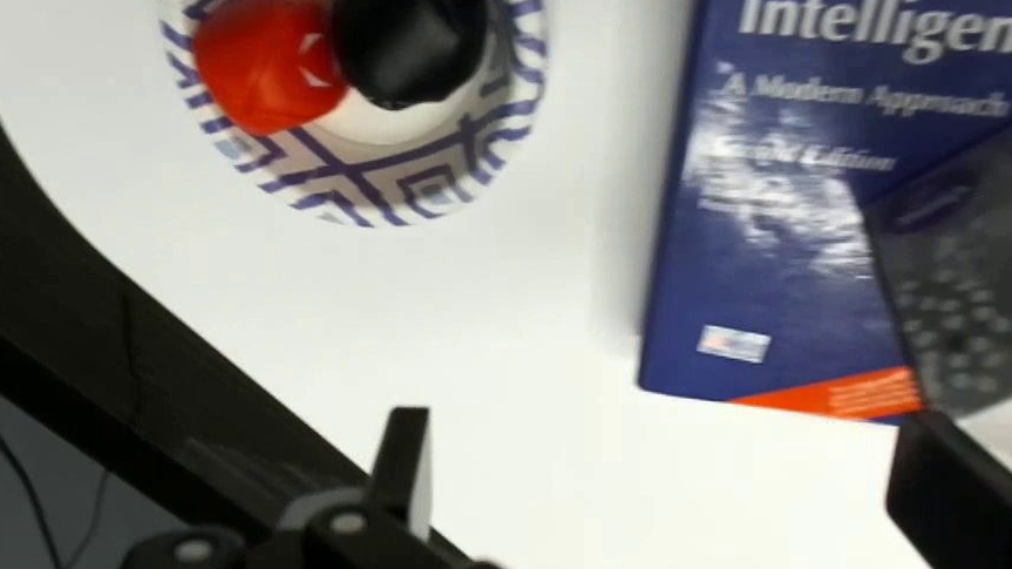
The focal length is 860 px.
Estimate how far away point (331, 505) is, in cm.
11.9
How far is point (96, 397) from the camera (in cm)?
161.2
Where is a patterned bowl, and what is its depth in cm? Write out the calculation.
Pixel: (378, 167)
Edges: (174, 72), (544, 72)
Apparent span = 544 - 174 = 370 px
True span ≈ 14.7 cm
Depth = focal length × true span / apparent span = 860 × 14.7 / 370 = 34.2 cm
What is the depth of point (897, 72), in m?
0.289
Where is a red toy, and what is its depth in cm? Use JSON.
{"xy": [263, 47], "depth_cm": 31.8}
